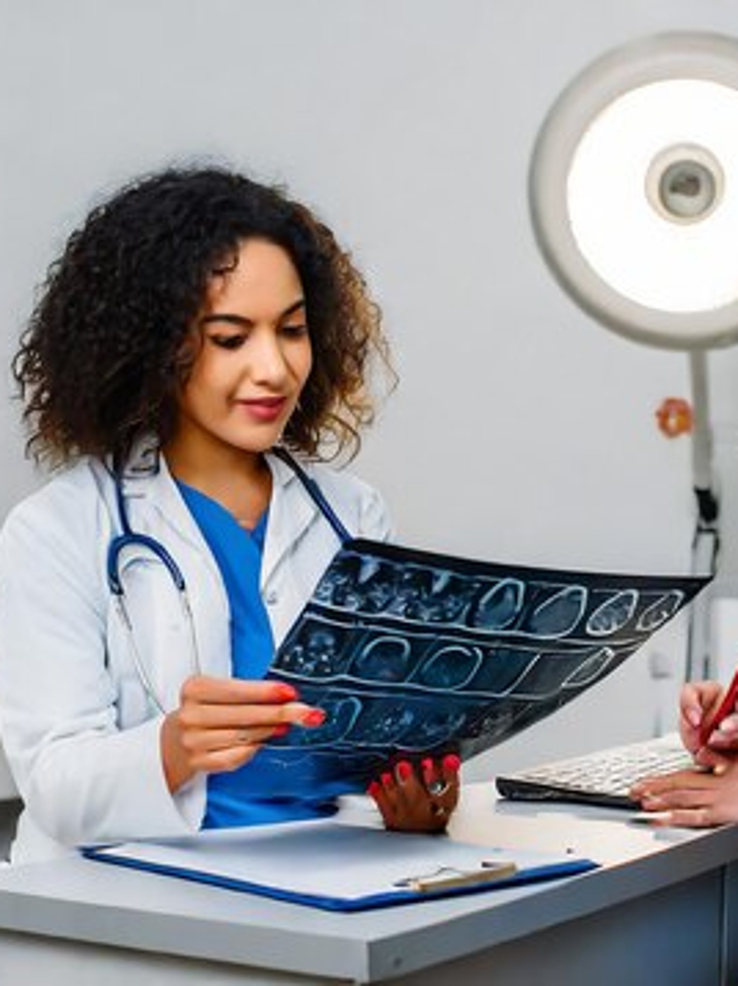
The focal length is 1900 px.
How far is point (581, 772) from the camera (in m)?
1.624
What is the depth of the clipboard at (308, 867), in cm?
124.9
